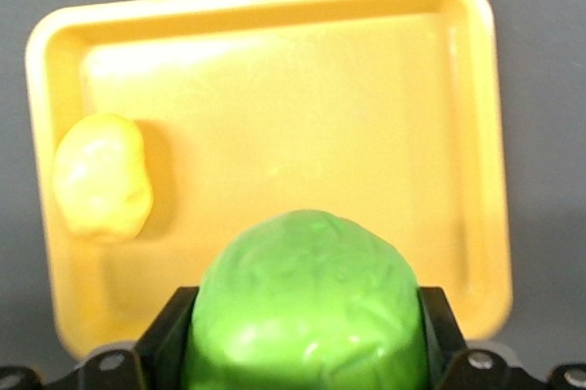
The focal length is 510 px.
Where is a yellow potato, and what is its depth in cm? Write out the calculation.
Position in the image: (100, 179)
Opposite edges: (89, 116), (112, 241)
Apparent span = sqrt((112 - 89)^2 + (241 - 116)^2) = 127 px
Real span ≈ 8.9 cm
Distance = focal length * real span / apparent span = 510 * 8.9 / 127 = 35.7 cm
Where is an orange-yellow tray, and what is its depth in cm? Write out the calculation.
Position in the image: (338, 96)
Opposite edges: (40, 183), (501, 151)
Apparent span = sqrt((501 - 40)^2 + (183 - 151)^2) = 462 px
Real span ≈ 33.2 cm
Distance = focal length * real span / apparent span = 510 * 33.2 / 462 = 36.6 cm
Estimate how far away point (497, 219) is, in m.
0.356
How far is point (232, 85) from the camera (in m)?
0.380
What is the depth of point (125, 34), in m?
0.372
